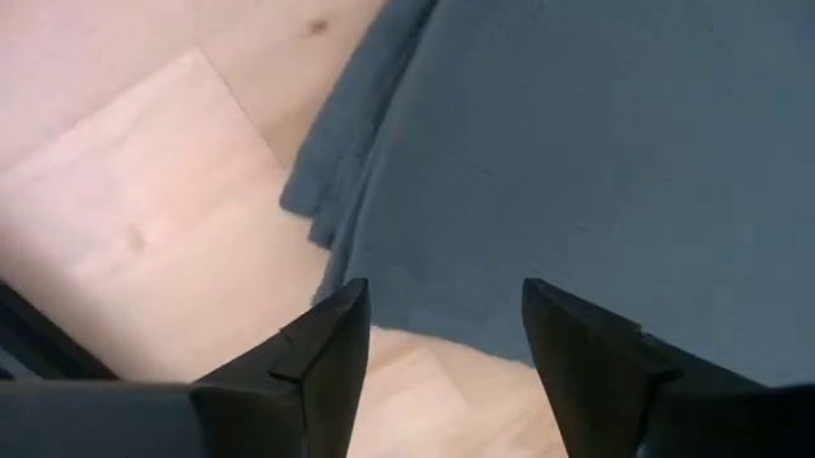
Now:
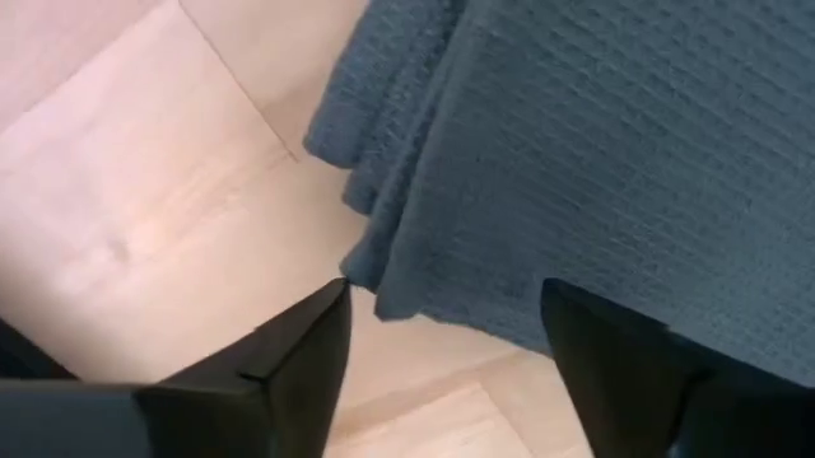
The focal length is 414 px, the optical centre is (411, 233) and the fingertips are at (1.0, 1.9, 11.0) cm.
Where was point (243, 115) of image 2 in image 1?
[245, 135]
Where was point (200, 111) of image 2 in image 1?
[211, 131]
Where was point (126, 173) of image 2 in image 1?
[147, 178]
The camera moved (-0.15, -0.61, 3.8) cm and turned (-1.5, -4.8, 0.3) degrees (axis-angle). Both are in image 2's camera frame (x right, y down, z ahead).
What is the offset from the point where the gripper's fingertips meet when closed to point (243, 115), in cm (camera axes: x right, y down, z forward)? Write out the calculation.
Same point in image 1: (245, 135)
Lens distortion: small
Without the rotation = (245, 135) rotated by (1.5, 4.8, -0.3) degrees = (283, 127)
Parallax in x = 283 − 243 = 40 px
Pixels from centre = 283 − 411 = -128 px
Depth = (focal length × move right − pixels from centre × move ahead) ÷ parallax = (414 × (-0.15) − (-128) × 3.8) ÷ 40 = (-62.1 − (-486.4)) ÷ 40 = 424.3 ÷ 40 = 10.6 cm
Right of the camera = (x − centre x) × depth ÷ focal length = (243 − 411) × 10.6 ÷ 414 = -4.3 cm
Down from the camera = (y − centre y) × depth ÷ focal length = (115 − 233) × 10.6 ÷ 414 = -3.0 cm
From the fingertips = (right, down, depth) − fingertips = (-4.3, -3.0, 10.6) − (1.0, 1.9, 11.0) = (-5.3, -4.9, -0.4) cm
Would the fingertips close on that exact spot? no
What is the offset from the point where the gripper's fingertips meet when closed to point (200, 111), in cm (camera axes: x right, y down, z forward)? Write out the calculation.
Same point in image 1: (211, 131)
Lens distortion: small
Without the rotation = (211, 131) rotated by (1.5, 4.8, -0.3) degrees = (251, 124)
Parallax in x = 251 − 200 = 51 px
Pixels from centre = 251 − 411 = -160 px
Depth = (focal length × move right − pixels from centre × move ahead) ÷ parallax = (414 × (-0.15) − (-160) × 3.8) ÷ 51 = (-62.1 − (-608)) ÷ 51 = 545.9 ÷ 51 = 10.7 cm
Right of the camera = (x − centre x) × depth ÷ focal length = (200 − 411) × 10.7 ÷ 414 = -5.5 cm
Down from the camera = (y − centre y) × depth ÷ focal length = (111 − 233) × 10.7 ÷ 414 = -3.2 cm
From the fingertips = (right, down, depth) − fingertips = (-5.5, -3.2, 10.7) − (1.0, 1.9, 11.0) = (-6.5, -5.1, -0.3) cm
Would the fingertips close on that exact spot? no
